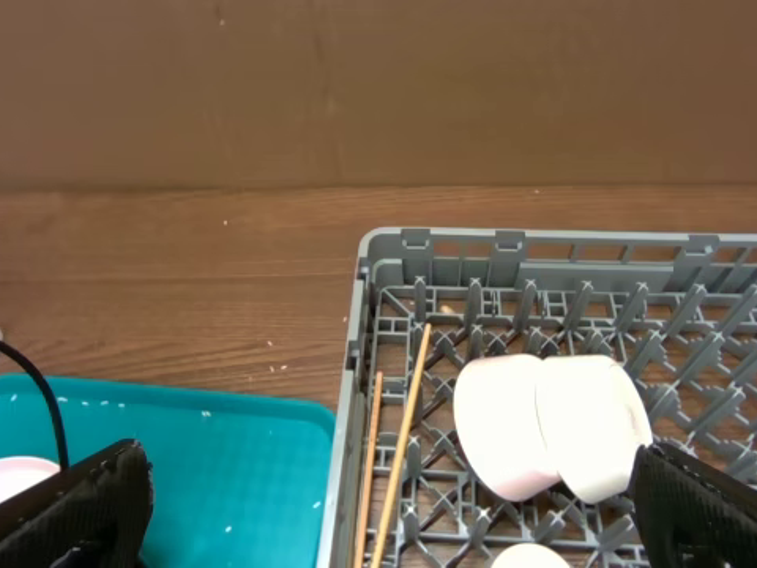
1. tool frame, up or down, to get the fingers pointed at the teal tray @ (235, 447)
Move down.
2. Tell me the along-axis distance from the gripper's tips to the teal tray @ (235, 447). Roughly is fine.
The teal tray @ (235, 447) is 31 cm ahead.
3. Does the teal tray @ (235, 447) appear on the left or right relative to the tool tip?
Looks like left.
